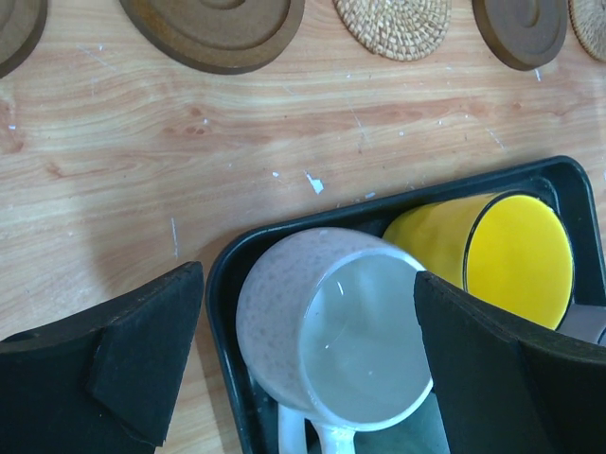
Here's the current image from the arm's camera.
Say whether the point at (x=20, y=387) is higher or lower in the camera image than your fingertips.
lower
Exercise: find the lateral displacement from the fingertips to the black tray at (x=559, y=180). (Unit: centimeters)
right by 22.4 cm
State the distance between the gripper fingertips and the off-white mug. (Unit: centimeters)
9.4 cm
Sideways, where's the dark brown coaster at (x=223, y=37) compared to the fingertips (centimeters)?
left by 5.1 cm
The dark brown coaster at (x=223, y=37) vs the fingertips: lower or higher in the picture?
higher
